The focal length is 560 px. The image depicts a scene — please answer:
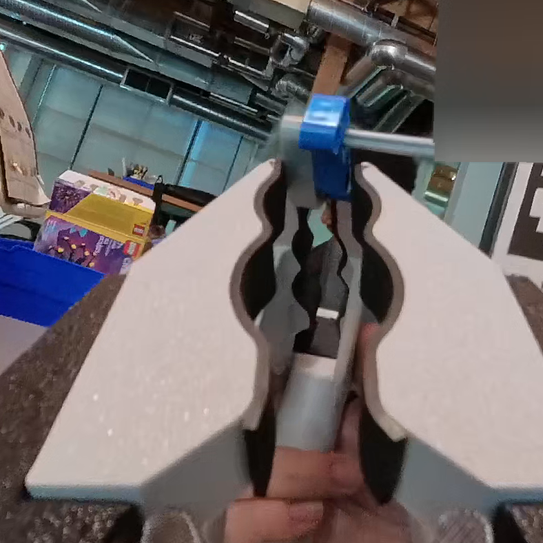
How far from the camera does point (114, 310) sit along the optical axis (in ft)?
0.301

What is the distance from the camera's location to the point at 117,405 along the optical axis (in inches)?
3.03

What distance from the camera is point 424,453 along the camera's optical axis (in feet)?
0.225

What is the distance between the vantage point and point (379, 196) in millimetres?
115

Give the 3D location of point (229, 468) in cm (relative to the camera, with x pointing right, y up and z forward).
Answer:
(-0.5, -2.4, 7.3)

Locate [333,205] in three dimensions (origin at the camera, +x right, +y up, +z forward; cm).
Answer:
(2.0, 2.1, 16.9)

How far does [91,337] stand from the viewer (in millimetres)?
87

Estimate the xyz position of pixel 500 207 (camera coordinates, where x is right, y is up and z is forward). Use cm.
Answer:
(32.6, 9.2, 74.6)

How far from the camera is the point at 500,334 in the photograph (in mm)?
82

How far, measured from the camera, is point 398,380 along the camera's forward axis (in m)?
0.077

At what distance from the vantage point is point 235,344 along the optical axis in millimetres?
84

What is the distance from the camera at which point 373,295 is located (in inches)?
4.21
